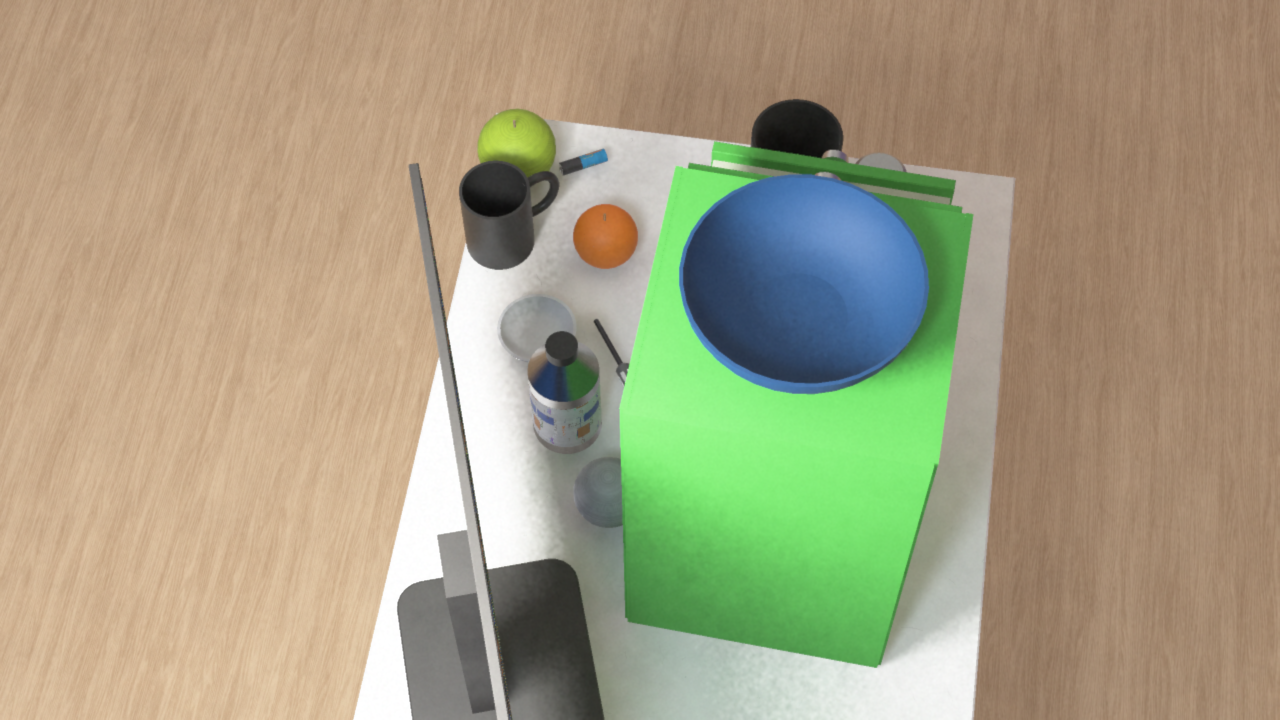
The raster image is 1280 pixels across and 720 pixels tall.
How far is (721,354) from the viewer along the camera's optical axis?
144.1 cm

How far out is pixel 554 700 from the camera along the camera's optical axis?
5.894 ft

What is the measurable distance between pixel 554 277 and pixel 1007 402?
91.2 centimetres

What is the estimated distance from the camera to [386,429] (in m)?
2.695

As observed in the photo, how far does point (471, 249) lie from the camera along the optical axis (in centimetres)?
202.2

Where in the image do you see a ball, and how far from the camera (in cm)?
[600,492], 183.9 cm

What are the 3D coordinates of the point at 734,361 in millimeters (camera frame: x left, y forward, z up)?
(-70, 1480, -1)

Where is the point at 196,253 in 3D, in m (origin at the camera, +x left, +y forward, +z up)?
(0.629, 2.833, 0.151)

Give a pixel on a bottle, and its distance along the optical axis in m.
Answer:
(565, 394), 1.832 m

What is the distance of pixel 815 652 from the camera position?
1.817 m

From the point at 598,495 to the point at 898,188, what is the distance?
391mm

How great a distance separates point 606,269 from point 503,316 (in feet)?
0.405

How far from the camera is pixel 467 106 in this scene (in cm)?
295.8

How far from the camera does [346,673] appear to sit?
252.5cm

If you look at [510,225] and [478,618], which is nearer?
[478,618]

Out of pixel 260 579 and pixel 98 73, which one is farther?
pixel 98 73

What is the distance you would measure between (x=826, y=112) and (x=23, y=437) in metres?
1.285

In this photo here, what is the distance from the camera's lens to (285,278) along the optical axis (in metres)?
2.812

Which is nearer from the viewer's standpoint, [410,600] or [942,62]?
[410,600]
